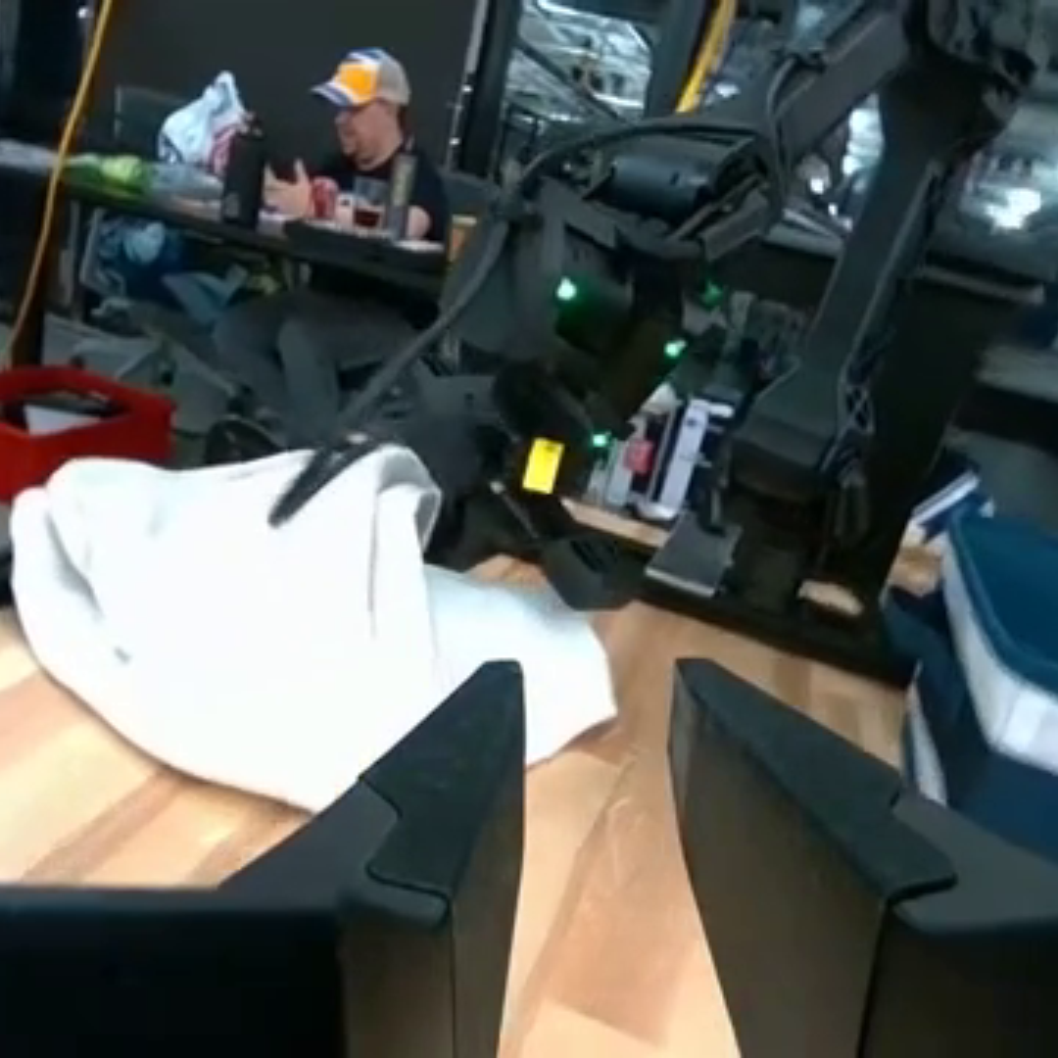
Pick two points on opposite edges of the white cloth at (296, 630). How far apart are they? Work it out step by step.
Physical size ≈ 27.8 cm
Endpoints: (29, 641), (582, 620)
Size in the image = √((582 - 29)² + (641 - 620)²) = 553 px
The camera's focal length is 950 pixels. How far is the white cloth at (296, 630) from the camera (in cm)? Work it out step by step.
Distance from the camera = focal length × physical size / size in the image = 950 × 27.8 / 553 = 47.8 cm
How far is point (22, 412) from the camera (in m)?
2.632
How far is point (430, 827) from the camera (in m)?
0.066
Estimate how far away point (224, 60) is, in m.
3.624
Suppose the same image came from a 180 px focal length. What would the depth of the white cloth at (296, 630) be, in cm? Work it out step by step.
Distance from the camera = focal length × physical size / size in the image = 180 × 27.8 / 553 = 9.0 cm
